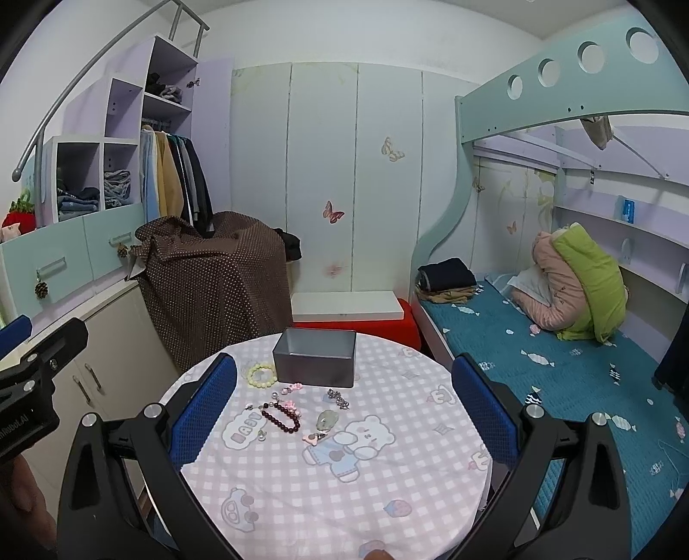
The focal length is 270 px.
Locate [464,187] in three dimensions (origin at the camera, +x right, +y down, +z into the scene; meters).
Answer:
(0.735, -0.570, 1.435)

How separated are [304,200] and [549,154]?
1754 mm

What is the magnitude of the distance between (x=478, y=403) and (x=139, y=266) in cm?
111.7

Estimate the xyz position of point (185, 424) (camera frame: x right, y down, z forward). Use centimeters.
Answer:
(-4.9, 4.5, 6.3)

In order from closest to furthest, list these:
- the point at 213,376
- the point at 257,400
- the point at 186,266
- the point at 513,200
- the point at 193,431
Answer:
the point at 193,431 < the point at 213,376 < the point at 257,400 < the point at 186,266 < the point at 513,200

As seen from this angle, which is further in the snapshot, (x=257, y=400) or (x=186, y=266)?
(x=186, y=266)

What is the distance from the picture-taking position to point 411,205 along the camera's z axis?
1.503 meters

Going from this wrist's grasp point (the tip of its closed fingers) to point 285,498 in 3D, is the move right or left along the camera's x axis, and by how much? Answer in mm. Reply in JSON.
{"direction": "left", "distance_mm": 74}

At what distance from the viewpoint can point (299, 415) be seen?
38.2 cm

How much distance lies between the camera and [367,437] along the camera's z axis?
13.46 inches

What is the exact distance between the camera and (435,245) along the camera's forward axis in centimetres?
156.0

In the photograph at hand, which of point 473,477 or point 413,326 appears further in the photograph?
point 413,326

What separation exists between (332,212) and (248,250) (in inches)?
27.66

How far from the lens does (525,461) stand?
0.043 meters

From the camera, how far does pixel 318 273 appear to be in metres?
1.637

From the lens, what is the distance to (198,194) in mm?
1222

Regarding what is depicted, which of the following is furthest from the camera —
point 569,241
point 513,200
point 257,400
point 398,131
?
point 513,200

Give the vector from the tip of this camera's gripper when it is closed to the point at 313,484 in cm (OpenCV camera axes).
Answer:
(-4.1, 22.3, 13.5)

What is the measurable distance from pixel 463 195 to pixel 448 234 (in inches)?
10.57

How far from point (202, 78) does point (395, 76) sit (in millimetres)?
1176

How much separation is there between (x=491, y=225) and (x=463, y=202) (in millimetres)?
267

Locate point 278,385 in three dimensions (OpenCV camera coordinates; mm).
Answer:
(-120, 192, 451)

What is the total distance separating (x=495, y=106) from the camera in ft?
2.912

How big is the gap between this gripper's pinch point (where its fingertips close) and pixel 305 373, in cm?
34.7

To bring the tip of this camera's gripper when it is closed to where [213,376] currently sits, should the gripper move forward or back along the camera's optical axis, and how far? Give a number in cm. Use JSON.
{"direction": "back", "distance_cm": 4.2}

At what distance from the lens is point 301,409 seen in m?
0.399
